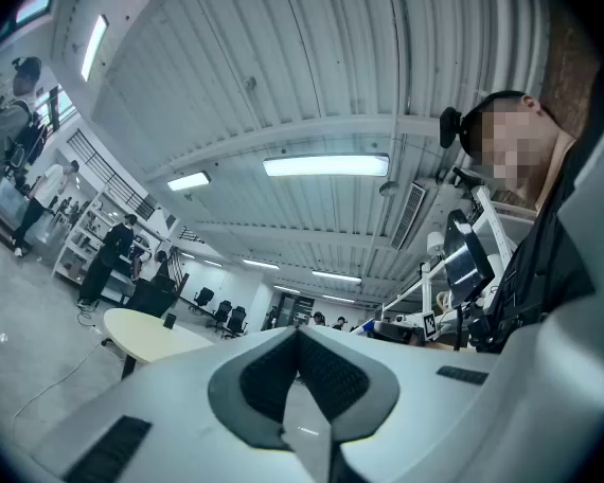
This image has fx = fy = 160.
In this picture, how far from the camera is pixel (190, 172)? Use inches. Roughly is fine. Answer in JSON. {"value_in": 93}
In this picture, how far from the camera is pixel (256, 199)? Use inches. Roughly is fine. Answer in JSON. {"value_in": 106}
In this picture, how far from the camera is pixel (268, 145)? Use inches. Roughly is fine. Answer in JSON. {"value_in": 68}
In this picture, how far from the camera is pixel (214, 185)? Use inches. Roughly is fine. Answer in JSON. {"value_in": 102}
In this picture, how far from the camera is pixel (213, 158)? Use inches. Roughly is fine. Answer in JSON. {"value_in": 80}
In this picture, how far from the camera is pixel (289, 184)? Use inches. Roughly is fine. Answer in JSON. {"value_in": 88}
